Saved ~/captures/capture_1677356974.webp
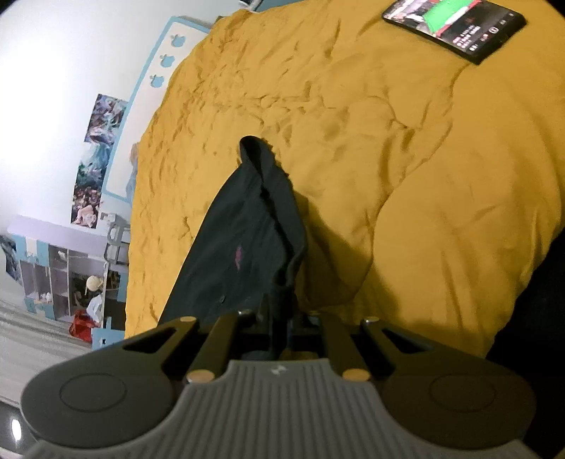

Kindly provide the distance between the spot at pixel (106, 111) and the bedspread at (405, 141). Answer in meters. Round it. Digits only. 2.1
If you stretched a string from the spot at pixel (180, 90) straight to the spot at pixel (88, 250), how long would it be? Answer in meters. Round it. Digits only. 1.6
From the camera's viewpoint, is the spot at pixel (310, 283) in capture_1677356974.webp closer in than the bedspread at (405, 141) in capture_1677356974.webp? No.
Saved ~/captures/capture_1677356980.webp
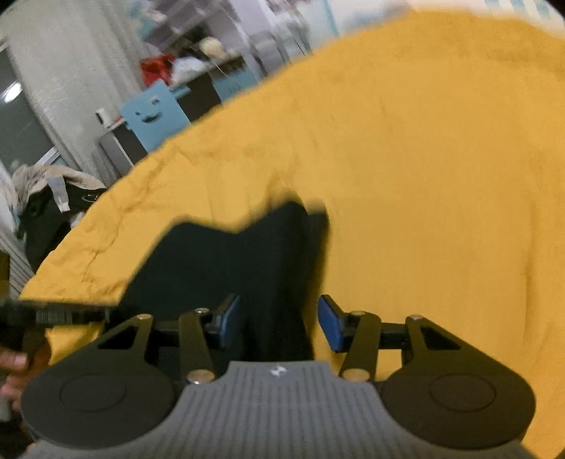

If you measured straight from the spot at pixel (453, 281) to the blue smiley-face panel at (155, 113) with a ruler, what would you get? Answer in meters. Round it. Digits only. 1.7
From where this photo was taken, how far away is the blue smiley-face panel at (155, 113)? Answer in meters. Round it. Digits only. 1.4
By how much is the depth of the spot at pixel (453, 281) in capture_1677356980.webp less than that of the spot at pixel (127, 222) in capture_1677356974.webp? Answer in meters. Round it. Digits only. 1.9
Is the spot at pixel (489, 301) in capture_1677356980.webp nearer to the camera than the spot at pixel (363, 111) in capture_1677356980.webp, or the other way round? spot at pixel (489, 301) in capture_1677356980.webp
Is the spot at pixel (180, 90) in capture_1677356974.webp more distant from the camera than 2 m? No.
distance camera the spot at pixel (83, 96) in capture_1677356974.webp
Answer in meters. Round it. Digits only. 1.3
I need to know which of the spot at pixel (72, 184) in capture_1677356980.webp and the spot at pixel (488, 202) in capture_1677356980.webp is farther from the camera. spot at pixel (72, 184) in capture_1677356980.webp
